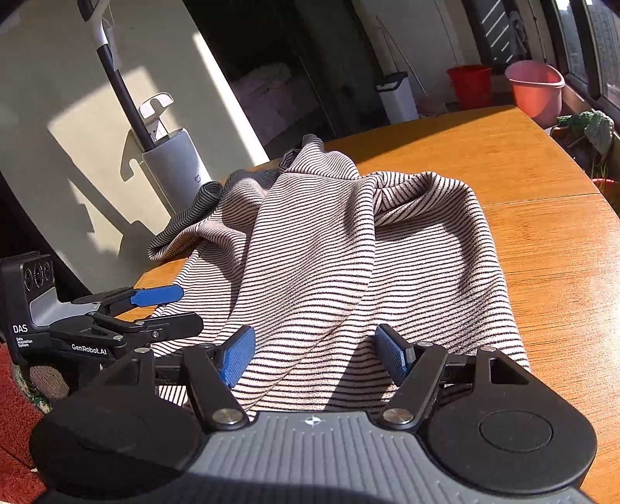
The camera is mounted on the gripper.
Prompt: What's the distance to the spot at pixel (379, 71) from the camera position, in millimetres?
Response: Approximately 1975 millimetres

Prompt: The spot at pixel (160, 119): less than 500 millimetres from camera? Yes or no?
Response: No

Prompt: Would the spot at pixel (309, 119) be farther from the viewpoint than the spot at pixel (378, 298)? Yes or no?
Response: Yes

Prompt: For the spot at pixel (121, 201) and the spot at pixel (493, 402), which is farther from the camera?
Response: The spot at pixel (121, 201)

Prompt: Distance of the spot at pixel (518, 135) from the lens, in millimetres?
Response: Approximately 265 millimetres

